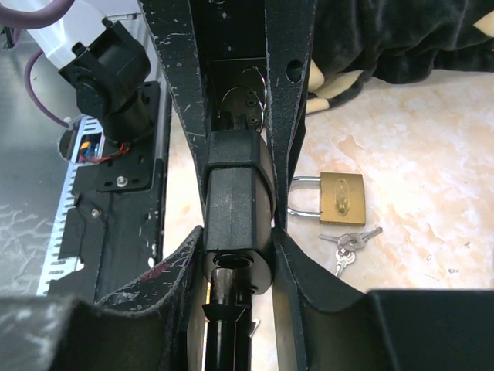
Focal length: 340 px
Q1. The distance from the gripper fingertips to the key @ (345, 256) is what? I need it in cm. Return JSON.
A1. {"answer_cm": 24.3}

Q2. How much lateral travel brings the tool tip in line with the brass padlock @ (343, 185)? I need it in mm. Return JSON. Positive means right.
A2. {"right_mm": 110}

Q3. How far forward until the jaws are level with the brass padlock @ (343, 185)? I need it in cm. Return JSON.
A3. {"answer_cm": 17.5}

